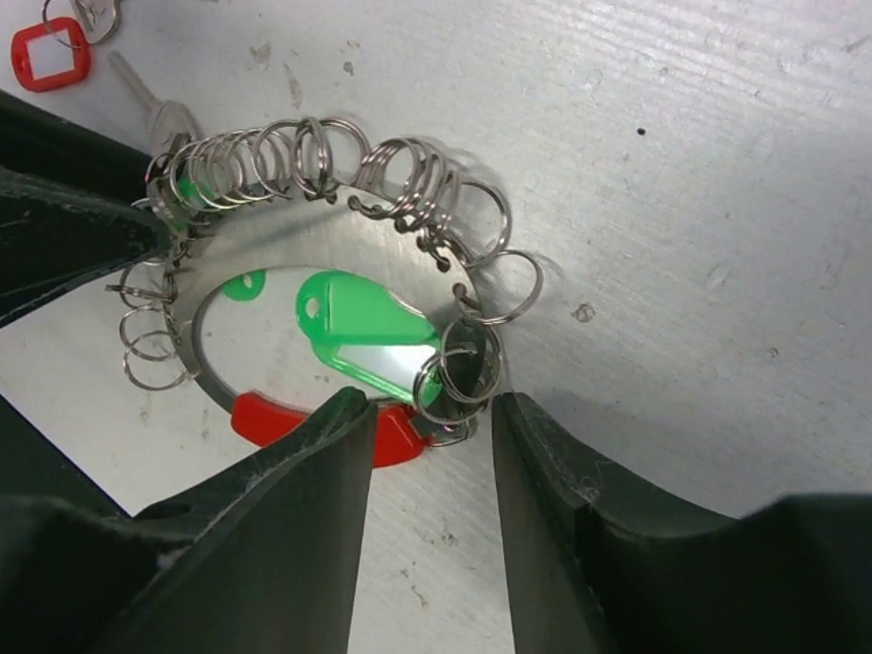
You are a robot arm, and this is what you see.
Query: Quick check: the silver key @ [168, 115] or the green tag @ [348, 312], which is closer to the claw?
Options: the green tag | the silver key
Result: the green tag
Query: distance from camera to the red-tagged key @ [265, 421]?
Options: 21.0 centimetres | 41.5 centimetres
Result: 21.0 centimetres
Query: The red tag @ [55, 75]: how far in front of the fingers, along the direction the hand points?
Options: 13.4 centimetres | 4.6 centimetres | 7.8 centimetres | 22.8 centimetres
Result: 13.4 centimetres
Query: Must the jaws be moved left so they line up with the red-tagged key @ [265, 421]?
Options: Yes | No
Result: Yes
Query: Should the TCP slide left or right to align with the red tag @ [55, 75]?
Options: right | left
Result: left
